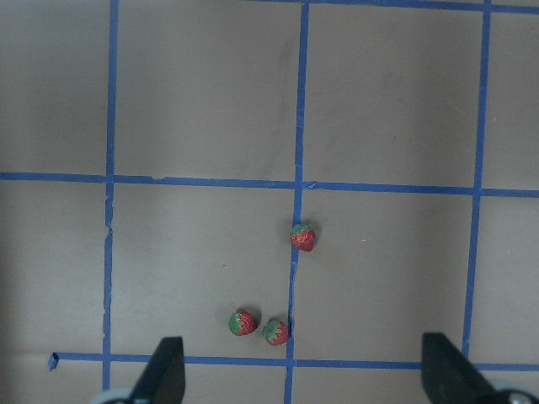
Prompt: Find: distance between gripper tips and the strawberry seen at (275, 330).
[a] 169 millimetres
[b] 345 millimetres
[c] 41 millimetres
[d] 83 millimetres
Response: b

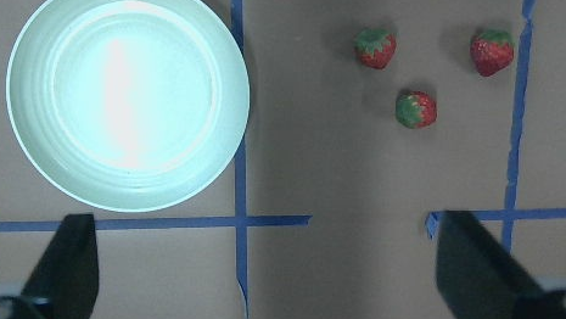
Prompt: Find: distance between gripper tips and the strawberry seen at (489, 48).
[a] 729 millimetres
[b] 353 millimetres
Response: b

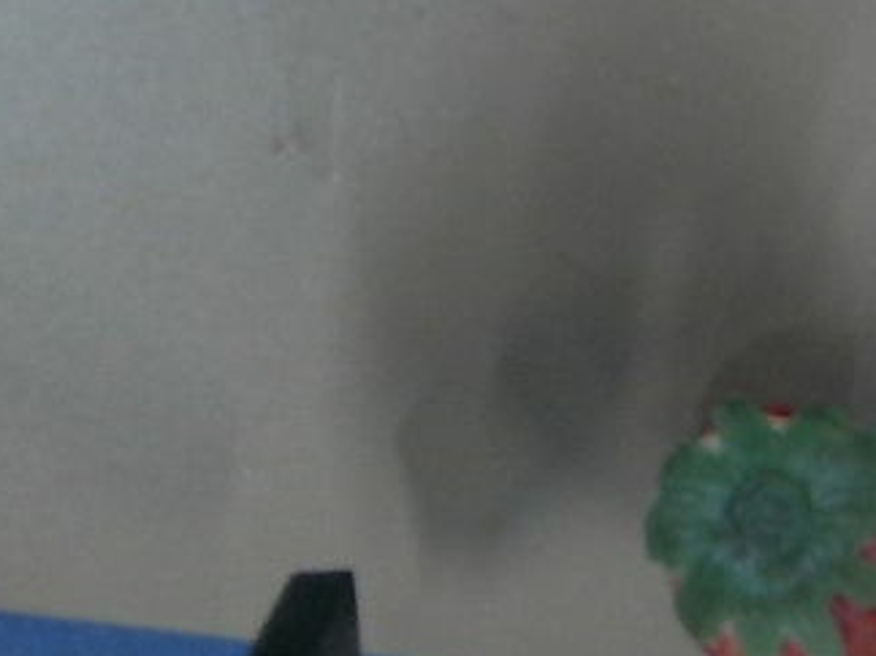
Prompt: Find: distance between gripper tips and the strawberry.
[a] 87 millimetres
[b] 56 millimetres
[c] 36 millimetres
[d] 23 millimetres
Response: c

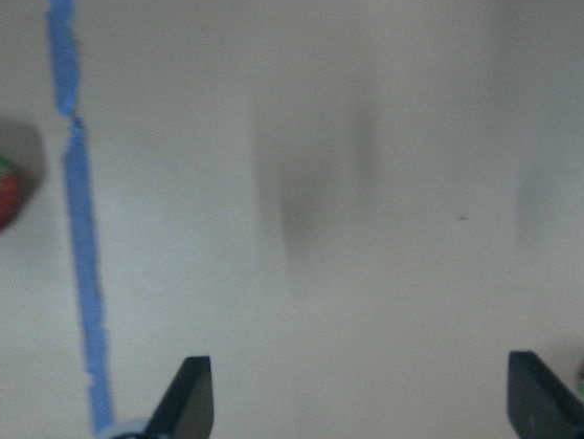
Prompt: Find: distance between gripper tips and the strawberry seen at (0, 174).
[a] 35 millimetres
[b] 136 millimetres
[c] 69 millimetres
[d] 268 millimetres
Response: b

